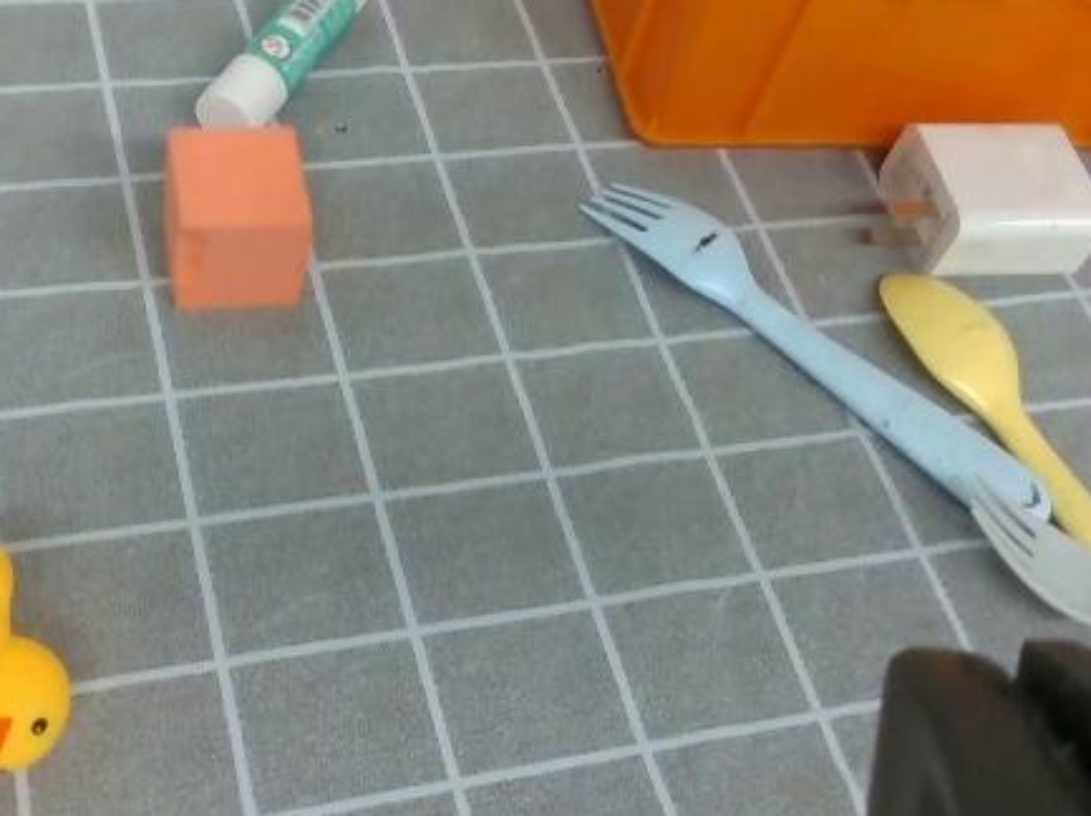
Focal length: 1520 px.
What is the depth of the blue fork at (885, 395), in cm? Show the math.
Real span ≈ 16.3 cm
Opposite edges: (611, 187), (1046, 518)
Span in the image = √((1046 − 611)² + (518 − 187)²) = 547 px
Depth = focal length × real span / span in the image = 1520 × 16.3 / 547 = 45.3 cm
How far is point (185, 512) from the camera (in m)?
0.397
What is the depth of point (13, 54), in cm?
48.5
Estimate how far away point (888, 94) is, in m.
0.498
